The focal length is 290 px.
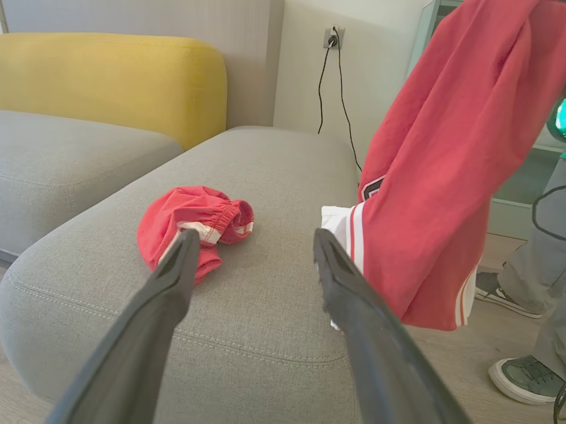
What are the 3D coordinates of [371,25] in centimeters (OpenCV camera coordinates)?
(37.3, -79.3, 120.6)

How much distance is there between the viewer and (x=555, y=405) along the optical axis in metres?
0.600

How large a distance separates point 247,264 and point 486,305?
895 millimetres

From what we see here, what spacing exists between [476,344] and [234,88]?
3.977ft

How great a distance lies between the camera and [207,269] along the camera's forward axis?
35.4 centimetres

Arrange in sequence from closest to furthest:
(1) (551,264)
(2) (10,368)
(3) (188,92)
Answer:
(2) (10,368)
(1) (551,264)
(3) (188,92)

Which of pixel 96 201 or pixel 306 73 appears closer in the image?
pixel 96 201

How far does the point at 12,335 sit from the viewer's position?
36.9 cm

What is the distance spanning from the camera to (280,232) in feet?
1.581

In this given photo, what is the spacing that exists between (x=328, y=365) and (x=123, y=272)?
0.931 feet

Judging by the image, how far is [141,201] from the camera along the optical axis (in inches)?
20.59

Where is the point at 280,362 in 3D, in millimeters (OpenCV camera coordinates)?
(-3, 167, 323)

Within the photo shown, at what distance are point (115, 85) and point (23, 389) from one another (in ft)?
3.187

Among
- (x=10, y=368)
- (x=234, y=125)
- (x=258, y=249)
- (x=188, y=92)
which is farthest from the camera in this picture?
(x=234, y=125)

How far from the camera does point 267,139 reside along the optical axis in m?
0.996

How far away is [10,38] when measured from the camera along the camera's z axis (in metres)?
1.060

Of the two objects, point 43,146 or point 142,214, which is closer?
point 142,214

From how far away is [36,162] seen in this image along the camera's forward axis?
657 millimetres

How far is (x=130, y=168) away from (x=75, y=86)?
23.07 inches

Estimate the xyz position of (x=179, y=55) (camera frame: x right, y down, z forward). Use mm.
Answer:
(-358, -545, 953)

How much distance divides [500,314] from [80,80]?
1.666 m

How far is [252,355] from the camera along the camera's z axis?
1.062 ft
